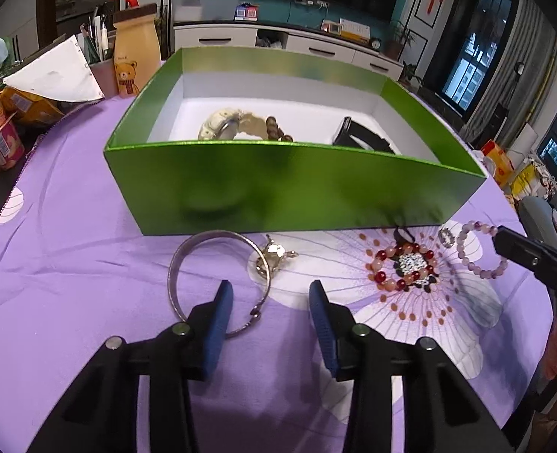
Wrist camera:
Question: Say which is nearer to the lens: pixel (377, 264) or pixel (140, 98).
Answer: Pixel (140, 98) is nearer the lens.

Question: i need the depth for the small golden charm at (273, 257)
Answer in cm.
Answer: Its depth is about 14.2 cm.

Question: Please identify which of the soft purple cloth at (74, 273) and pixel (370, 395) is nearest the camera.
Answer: Pixel (370, 395), I think.

